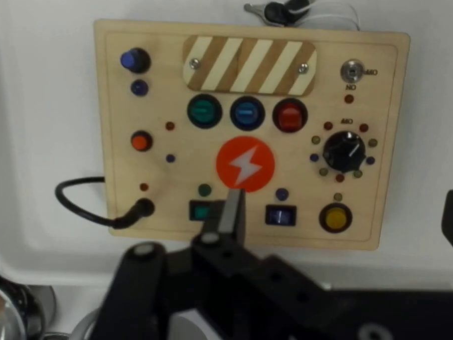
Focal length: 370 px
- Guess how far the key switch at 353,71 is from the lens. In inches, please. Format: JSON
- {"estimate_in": 8.8}
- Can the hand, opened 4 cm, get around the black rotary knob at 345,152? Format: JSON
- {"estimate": true}
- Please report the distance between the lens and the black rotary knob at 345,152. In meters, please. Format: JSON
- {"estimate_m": 0.222}
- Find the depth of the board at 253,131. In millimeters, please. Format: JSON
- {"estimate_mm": 238}
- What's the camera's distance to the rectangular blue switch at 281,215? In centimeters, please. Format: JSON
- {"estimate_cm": 24.9}
